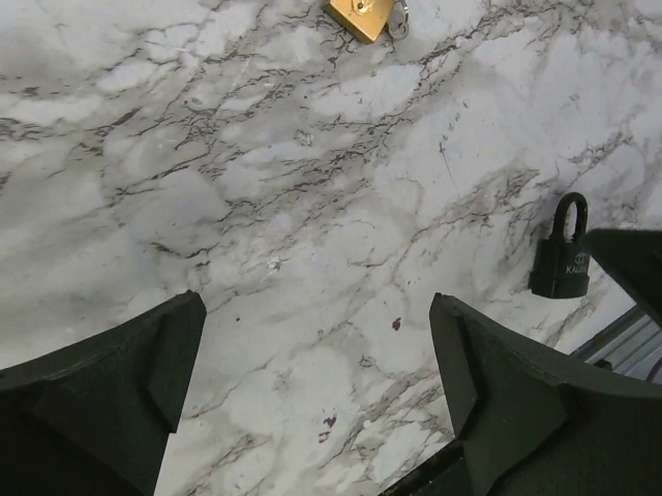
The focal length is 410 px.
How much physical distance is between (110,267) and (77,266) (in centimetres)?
1.3

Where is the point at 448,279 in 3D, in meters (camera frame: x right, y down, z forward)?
(0.084, 0.020, 0.298)

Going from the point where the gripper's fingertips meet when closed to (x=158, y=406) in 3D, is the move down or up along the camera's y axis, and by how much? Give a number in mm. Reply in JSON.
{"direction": "down", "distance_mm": 24}

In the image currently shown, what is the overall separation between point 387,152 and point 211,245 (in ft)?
0.382

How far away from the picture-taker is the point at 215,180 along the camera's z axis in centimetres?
19.6

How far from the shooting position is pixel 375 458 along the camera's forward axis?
1.002 ft

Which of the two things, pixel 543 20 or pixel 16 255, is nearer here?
pixel 16 255

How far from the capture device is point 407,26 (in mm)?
226

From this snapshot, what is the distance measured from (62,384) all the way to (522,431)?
88mm

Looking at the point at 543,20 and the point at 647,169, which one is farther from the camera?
the point at 647,169

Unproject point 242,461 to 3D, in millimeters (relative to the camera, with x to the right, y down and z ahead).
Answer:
(-56, 126, 244)

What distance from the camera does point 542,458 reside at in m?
0.073

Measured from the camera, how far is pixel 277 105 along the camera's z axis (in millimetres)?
203

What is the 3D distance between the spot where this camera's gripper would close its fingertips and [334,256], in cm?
9.5

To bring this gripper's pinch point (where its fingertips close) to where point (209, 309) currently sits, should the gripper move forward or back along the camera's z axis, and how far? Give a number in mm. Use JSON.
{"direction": "forward", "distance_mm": 61}

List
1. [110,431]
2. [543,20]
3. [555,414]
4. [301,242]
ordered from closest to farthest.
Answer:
[555,414]
[110,431]
[301,242]
[543,20]

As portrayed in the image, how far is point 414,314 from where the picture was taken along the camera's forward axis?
28.9cm

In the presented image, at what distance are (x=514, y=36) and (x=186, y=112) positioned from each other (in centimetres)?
22.8

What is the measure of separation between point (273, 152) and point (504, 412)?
163mm

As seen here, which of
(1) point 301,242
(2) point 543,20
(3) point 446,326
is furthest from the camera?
(2) point 543,20

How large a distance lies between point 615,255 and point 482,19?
16.8 centimetres

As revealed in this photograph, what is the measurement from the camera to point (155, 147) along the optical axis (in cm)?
18.0

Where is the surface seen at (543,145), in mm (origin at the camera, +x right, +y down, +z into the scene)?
(166, -85, 319)

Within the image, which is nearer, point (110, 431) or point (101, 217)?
point (110, 431)

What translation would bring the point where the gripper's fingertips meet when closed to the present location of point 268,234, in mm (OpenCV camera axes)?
(-29, -29, 68)

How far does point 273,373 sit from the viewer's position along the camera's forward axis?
240 mm

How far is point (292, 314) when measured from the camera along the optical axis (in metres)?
0.237
